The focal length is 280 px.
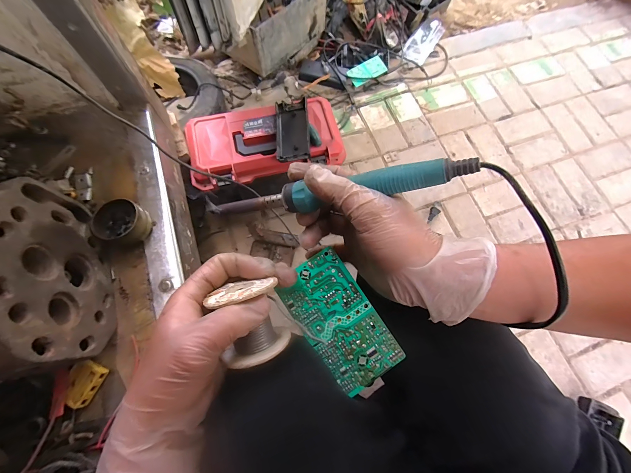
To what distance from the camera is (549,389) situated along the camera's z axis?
28.6cm

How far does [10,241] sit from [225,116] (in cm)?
48.6

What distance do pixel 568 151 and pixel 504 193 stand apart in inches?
11.36

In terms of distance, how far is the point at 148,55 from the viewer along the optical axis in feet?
2.63

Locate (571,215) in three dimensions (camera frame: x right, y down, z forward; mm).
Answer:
(743, -61, 798)

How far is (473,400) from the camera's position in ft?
0.98

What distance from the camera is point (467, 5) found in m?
1.09

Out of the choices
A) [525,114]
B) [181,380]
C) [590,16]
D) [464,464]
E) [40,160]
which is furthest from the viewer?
[590,16]

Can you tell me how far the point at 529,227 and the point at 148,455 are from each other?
0.94 meters

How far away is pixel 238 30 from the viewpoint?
497 mm

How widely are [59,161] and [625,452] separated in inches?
33.63

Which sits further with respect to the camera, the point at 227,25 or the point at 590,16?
the point at 590,16

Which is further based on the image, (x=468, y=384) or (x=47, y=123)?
(x=47, y=123)

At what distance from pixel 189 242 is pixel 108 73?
0.29m

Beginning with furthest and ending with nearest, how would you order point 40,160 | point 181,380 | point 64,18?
point 40,160 > point 64,18 > point 181,380

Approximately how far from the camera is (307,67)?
920 mm

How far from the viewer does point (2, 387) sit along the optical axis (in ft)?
1.04

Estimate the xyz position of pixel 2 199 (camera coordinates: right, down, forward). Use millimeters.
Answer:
(-312, -37, 275)

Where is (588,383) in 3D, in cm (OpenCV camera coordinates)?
(67.1, 36.2, 67.5)

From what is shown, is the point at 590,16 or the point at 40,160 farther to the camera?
the point at 590,16

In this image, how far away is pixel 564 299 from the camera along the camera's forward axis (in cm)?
17.1

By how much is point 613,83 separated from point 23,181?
1541 mm

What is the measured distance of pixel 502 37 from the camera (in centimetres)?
100.3
